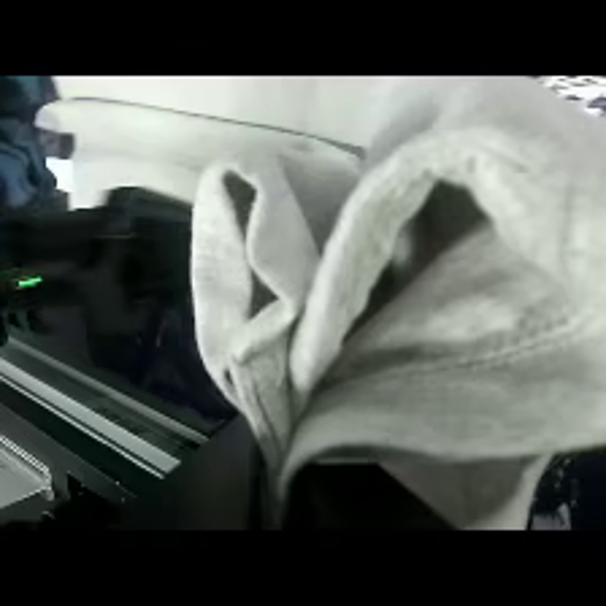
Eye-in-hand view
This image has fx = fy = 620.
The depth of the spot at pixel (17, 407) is 806 millimeters.
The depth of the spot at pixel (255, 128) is 450 millimeters.
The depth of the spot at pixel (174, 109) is 496 millimeters.
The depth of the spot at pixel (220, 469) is 120 millimeters.
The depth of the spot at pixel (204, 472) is 119 millimeters.
